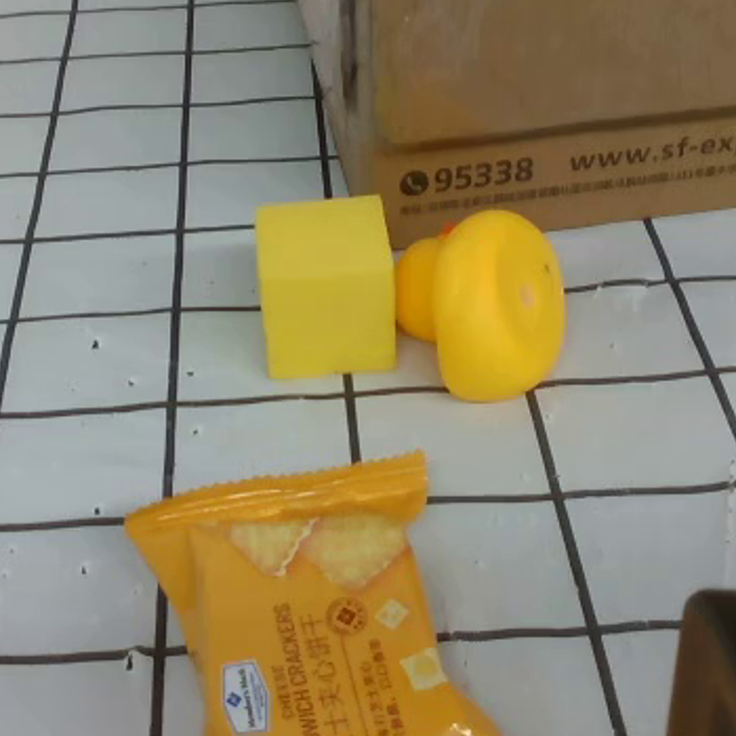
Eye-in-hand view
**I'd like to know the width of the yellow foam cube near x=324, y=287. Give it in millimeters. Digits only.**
36

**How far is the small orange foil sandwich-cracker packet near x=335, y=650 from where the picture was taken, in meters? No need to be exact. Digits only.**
0.25

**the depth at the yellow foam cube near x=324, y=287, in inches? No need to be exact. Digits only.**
13

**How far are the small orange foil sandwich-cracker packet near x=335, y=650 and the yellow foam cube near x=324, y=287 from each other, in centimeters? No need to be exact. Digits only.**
11

